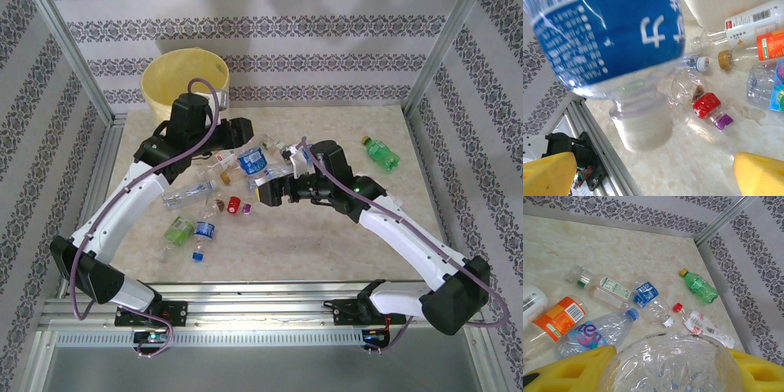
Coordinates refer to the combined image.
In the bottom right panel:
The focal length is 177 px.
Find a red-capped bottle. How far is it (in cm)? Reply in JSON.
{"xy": [700, 322], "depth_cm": 58.4}
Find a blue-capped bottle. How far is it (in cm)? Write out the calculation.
Pixel: (599, 333)
Endpoints: (557, 342), (631, 326)
Size in the image = √((631 − 557)² + (342 − 326)²) = 76 px
True size ≈ 15.9 cm
Distance = focal length × true size ÷ size in the image = 177 × 15.9 ÷ 76 = 37.0 cm
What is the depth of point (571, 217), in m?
0.50
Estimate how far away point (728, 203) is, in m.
0.69
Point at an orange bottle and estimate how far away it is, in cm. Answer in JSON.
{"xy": [560, 317], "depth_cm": 33.2}
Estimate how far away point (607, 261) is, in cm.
51.8
